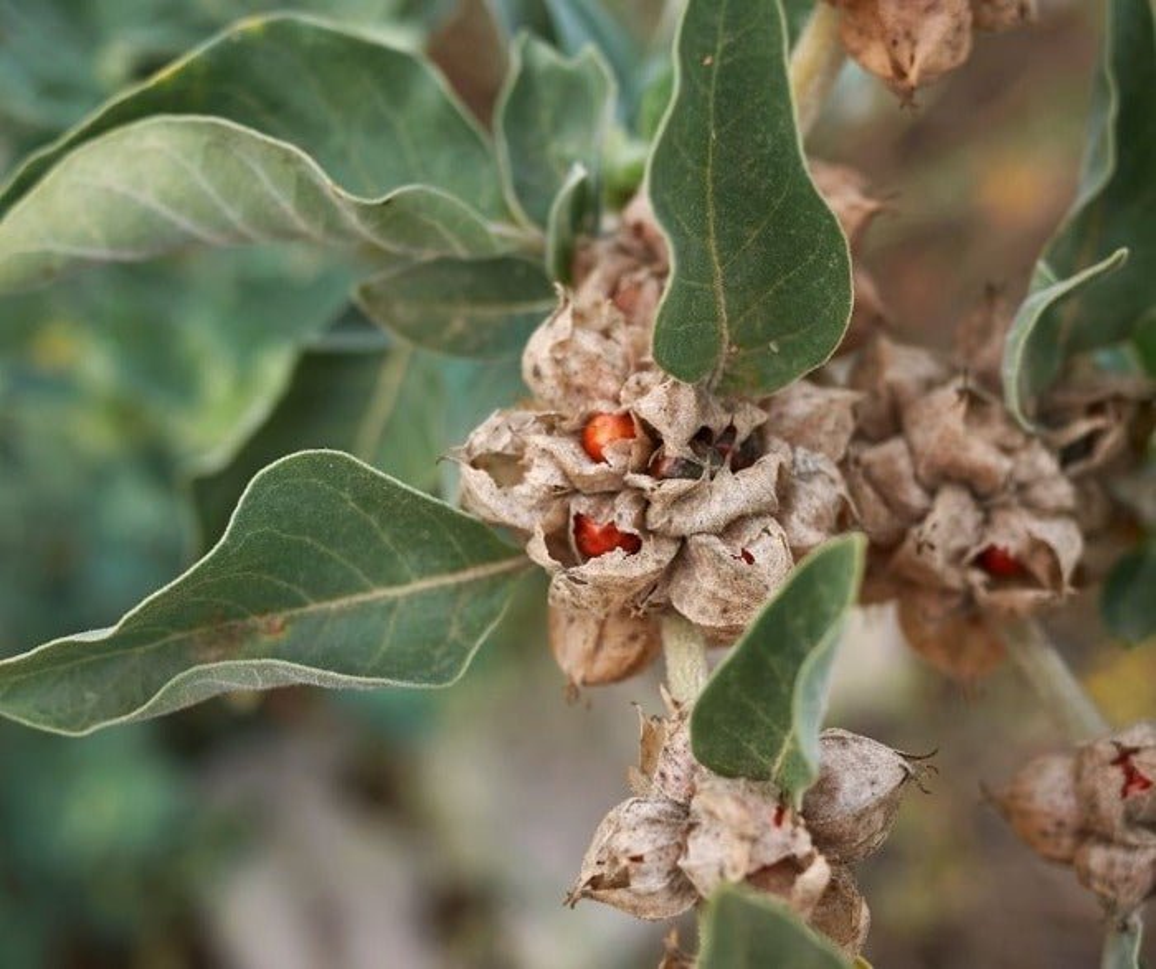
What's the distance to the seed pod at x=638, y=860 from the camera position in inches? 9.1 in.
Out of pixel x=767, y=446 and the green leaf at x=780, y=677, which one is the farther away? Pixel x=767, y=446.
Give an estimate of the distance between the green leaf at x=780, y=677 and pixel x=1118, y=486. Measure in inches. 4.1 in.
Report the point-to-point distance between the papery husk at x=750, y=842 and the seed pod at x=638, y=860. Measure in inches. 0.5 in.
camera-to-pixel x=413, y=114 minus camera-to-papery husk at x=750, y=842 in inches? 3.2 in.
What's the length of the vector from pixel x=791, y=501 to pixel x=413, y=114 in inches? 3.5 in.
